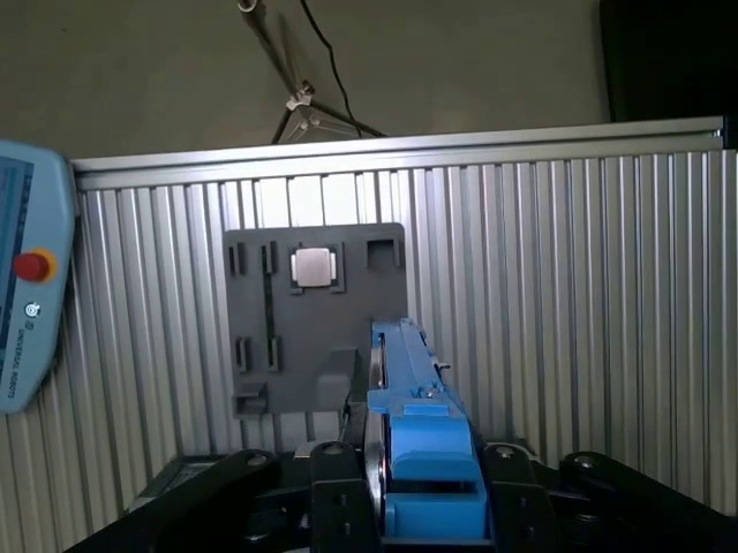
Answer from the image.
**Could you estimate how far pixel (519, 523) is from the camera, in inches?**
3.0 in

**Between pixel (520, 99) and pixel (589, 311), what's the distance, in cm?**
94.8 cm

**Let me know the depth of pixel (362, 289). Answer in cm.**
51.8 cm

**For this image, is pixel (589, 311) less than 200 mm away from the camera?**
No

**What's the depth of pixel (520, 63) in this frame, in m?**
1.279 m

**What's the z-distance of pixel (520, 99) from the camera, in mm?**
1283 mm

